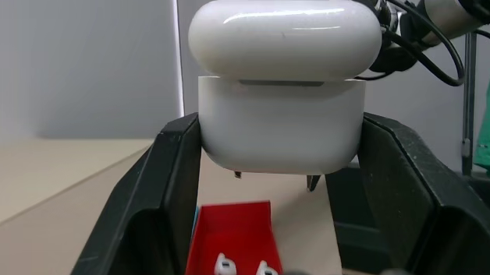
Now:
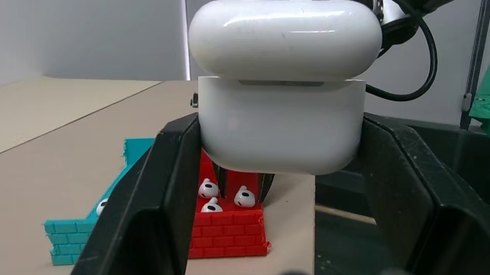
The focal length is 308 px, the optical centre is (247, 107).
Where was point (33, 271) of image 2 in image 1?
out of view
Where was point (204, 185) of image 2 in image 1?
[221, 264]
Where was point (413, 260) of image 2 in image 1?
on the gripper
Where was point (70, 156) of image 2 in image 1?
[67, 231]
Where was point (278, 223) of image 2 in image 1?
out of view
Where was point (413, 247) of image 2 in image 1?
on the gripper
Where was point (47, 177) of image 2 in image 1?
[41, 258]
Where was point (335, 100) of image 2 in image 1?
moved
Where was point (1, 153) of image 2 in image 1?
out of view
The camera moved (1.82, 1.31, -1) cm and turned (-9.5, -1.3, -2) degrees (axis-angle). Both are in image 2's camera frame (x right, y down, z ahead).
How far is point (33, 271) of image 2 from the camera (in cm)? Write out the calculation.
Match in image 1: out of view, so can't triangulate
Estimated depth ~ 19.3 cm
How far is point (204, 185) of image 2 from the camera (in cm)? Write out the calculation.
Match in image 1: (221, 264)
Lens distortion: small
Corrected for the turn = (221, 264) rotated by (9.5, 1.3, 2) degrees = (225, 203)
Disparity in x = 225 - 204 = 21 px
Pixels from centre = 225 - 247 = -22 px
Depth = (focal length * move right - pixels from centre * move ahead) / disparity = (308 * 1.82 - (-22) * (-1)) / 21 = (560.56 - 22) / 21 = 538.56 / 21 = 25.6 cm
